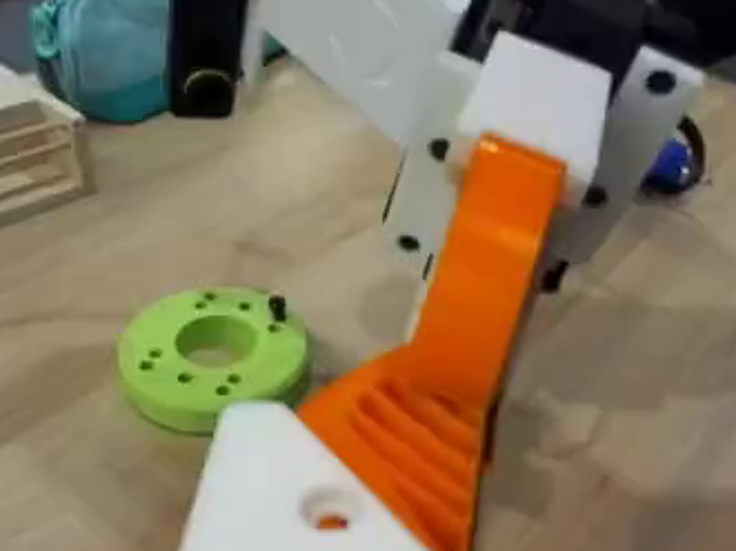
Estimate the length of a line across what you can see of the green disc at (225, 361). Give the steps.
Actual span ≈ 8.5 cm
Endpoints: (118, 361), (307, 361)
Span in pixels = 307 − 118 = 189 px
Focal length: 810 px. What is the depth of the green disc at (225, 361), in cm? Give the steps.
Depth = focal length × actual span ÷ span in pixels = 810 × 8.5 ÷ 189 = 36.4 cm
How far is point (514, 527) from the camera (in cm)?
34.8
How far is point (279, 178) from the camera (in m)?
0.550
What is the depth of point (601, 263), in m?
0.524
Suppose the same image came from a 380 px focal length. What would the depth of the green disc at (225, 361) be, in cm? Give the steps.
Depth = focal length × actual span ÷ span in pixels = 380 × 8.5 ÷ 189 = 17.1 cm
